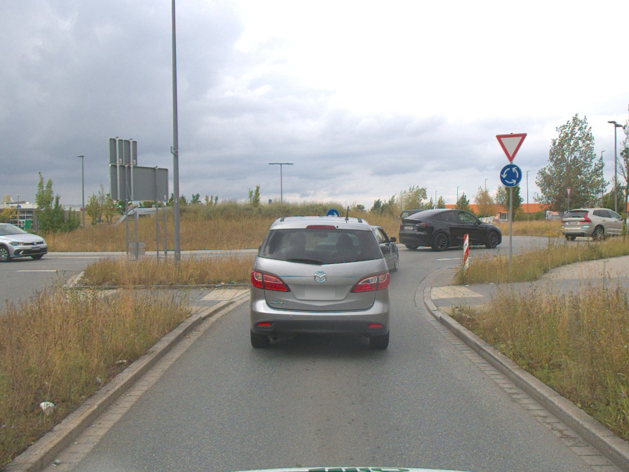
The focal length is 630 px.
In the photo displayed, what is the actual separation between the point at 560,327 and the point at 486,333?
171 cm

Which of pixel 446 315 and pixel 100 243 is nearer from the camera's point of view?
pixel 446 315

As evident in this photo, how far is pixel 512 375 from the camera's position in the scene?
21.4 feet

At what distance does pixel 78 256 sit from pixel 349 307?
21.7m

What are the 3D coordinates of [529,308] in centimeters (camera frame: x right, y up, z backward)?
(274, -89, -805)

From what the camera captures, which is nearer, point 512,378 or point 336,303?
point 512,378

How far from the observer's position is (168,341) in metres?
7.81

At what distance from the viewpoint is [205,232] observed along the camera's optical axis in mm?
30655

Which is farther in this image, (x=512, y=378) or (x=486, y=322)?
(x=486, y=322)

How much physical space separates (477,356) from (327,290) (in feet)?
6.35

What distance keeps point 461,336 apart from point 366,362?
82.3 inches

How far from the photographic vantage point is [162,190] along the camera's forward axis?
1783cm

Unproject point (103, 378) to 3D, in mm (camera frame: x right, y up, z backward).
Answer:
(-1919, -1233, -5805)

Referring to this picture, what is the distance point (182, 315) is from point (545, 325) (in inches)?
200

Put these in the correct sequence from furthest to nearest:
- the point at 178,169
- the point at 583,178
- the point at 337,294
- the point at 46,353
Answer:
the point at 583,178
the point at 178,169
the point at 337,294
the point at 46,353

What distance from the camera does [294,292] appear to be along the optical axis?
287 inches

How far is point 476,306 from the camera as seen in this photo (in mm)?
10542

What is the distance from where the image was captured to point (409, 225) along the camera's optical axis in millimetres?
24682

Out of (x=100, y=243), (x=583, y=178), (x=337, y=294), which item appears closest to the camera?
(x=337, y=294)

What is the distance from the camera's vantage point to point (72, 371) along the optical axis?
4946mm

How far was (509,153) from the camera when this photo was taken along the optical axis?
1700 cm

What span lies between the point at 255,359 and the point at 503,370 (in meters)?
2.73

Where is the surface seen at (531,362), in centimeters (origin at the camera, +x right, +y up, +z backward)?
(225, -125, -655)
